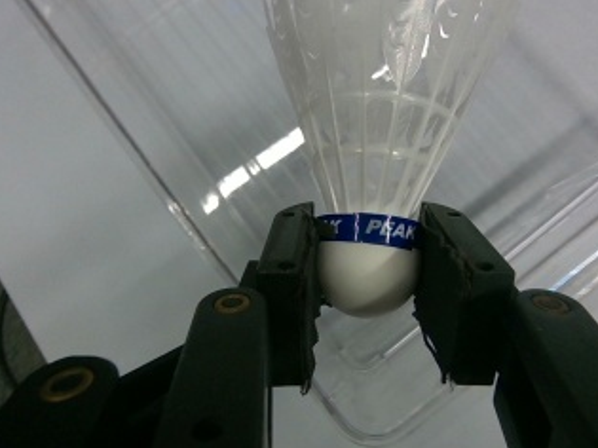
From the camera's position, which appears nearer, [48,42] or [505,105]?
[505,105]

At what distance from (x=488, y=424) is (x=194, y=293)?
133mm

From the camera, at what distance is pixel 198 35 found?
7.81 inches

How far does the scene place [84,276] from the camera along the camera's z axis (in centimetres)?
19.0

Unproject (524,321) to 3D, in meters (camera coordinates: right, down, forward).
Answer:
(0.037, 0.016, 0.065)

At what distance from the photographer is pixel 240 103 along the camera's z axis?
0.191 m

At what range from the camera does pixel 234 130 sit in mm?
190

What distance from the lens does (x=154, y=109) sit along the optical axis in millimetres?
196

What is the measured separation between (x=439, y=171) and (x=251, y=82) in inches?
3.72

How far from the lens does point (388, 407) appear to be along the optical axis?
6.51 inches

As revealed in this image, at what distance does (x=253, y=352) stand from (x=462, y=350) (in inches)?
1.60

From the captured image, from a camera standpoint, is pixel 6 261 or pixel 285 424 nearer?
pixel 285 424

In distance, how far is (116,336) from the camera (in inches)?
7.25

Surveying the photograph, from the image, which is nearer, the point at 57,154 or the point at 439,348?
the point at 439,348

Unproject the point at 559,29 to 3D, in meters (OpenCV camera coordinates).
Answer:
(0.118, -0.089, 0.178)

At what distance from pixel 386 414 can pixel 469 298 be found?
11.2cm

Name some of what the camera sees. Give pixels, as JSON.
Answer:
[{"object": "white shuttlecock", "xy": [373, 139]}]

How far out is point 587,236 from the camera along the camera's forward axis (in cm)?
16.4
